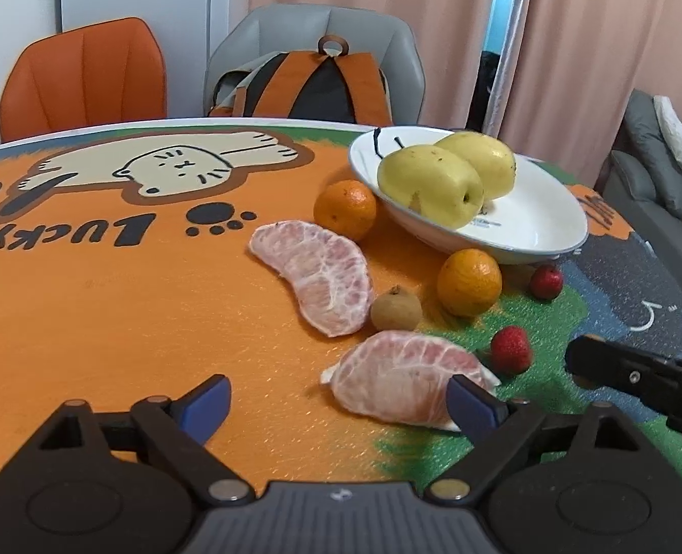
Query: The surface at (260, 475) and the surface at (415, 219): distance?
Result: 164 millimeters.
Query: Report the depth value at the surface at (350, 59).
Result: 664 millimeters.
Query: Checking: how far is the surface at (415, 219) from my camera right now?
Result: 224 millimeters.
